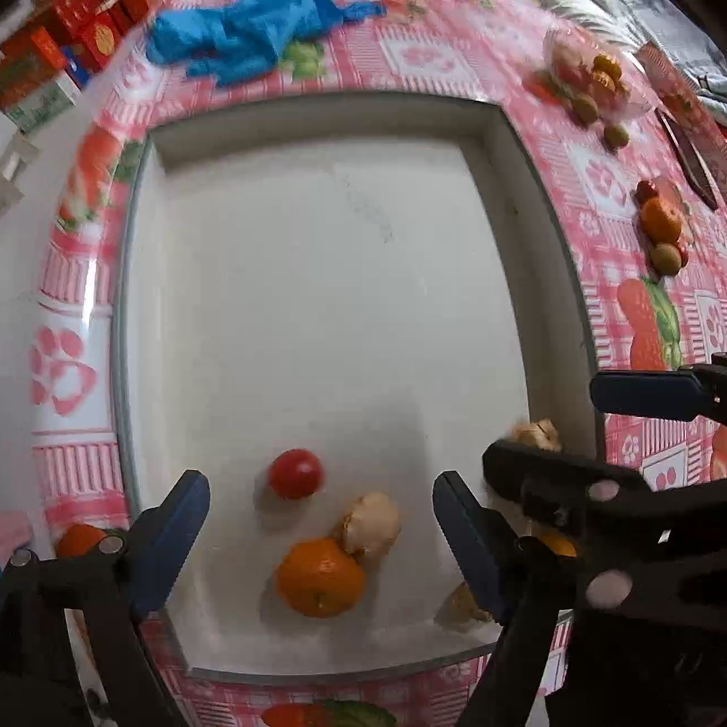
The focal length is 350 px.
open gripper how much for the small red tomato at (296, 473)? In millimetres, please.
25 mm

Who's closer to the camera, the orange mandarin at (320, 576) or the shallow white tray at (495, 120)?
The orange mandarin

